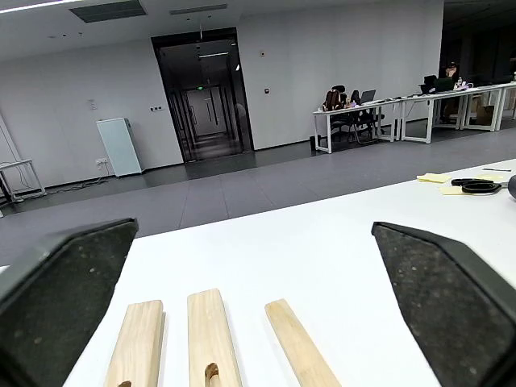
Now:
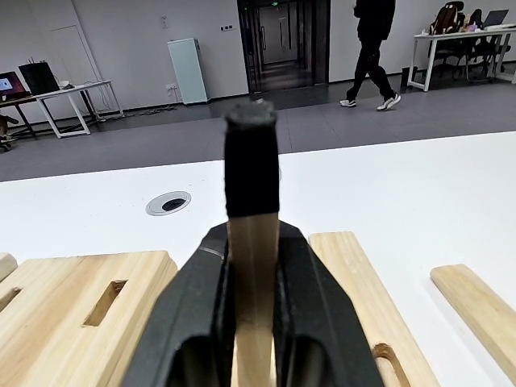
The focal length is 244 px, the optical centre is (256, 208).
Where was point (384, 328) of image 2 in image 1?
[216, 352]
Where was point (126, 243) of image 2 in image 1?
hidden
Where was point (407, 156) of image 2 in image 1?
[279, 220]
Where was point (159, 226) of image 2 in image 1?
hidden
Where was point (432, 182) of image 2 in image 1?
[290, 239]
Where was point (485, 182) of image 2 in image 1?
[323, 235]
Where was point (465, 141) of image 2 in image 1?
[320, 204]
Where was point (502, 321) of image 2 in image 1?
[292, 332]
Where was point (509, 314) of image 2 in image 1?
[298, 327]
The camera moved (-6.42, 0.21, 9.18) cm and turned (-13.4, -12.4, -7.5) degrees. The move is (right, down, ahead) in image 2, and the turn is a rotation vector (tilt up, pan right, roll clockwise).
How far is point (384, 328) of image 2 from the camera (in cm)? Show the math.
Match in image 1: (216, 352)
Lens distortion: small
Corrected for the turn = (216, 352) rotated by (13.4, 12.4, 7.5) degrees = (258, 279)
Shift in x = 258 - 384 = -126 px
Pixels from centre = 258 - 256 = 2 px
Depth = (focal length * move right - pixels from centre * move ahead) / shift = (244 * (-6.42) - 2 * 9.18) / (-126) = (-1566.48 - 18.36) / (-126) = -1584.84 / (-126) = 12.6 cm
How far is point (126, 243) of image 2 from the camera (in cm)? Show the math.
Match in image 1: hidden, so can't triangulate
Depth by eye ~ 23.9 cm
